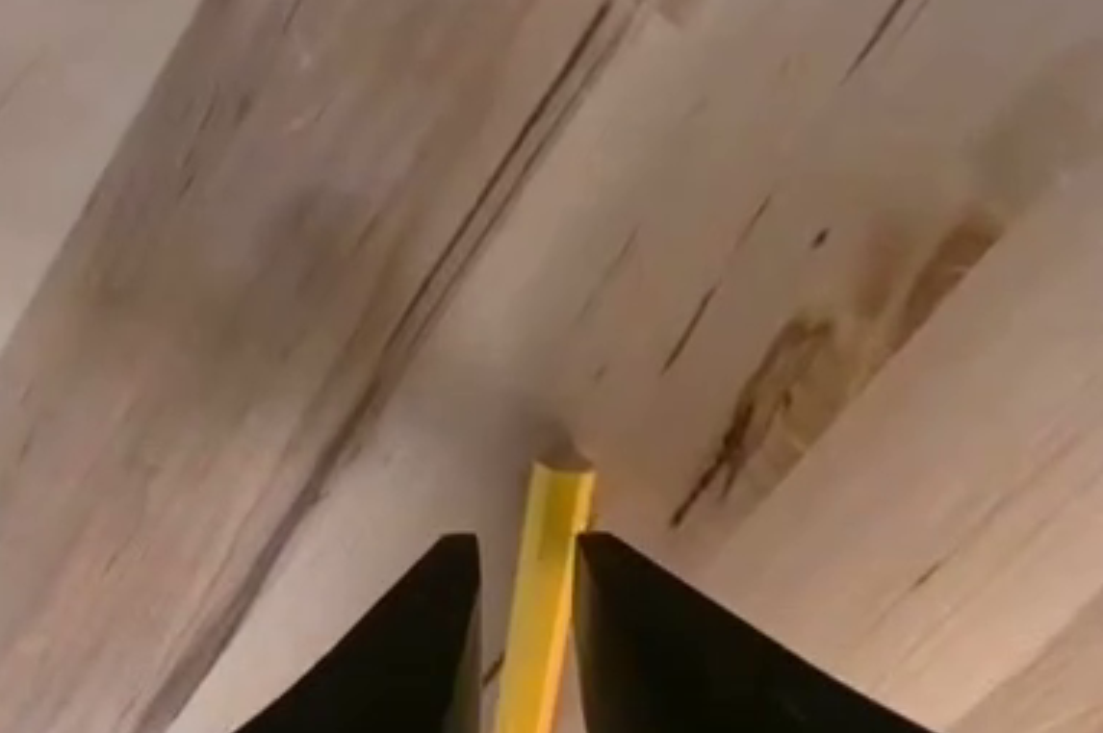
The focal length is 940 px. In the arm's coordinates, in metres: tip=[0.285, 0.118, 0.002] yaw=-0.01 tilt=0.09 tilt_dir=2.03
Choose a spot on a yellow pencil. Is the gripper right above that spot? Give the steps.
Yellow pencil: at (529, 613)
Spot straight below the gripper: (534, 532)
Gap right in the picture ≈ -0.001 m
Gap up in the picture ≈ -0.011 m
Picture right, in the arm's axes = (cos(yaw), sin(yaw)) = (cos(-0.01), sin(-0.01)) = (1.000, -0.010)
Picture up, in the arm's axes = (-sin(yaw), cos(yaw)) = (0.010, 1.000)
Move = gap right × picture right + gap up × picture up = -0.001 × (1.000, -0.010) + (-0.011) × (0.010, 1.000) = (-0.001, -0.011) m
Goal = tip + move = (0.285, 0.118) + (-0.001, -0.011) = (0.284, 0.107) m
Length of the move = √((-0.001)² + (-0.011)²) = 0.011 m
Lined up (within 0.02 m)? 0.011 < 0.02, so yes
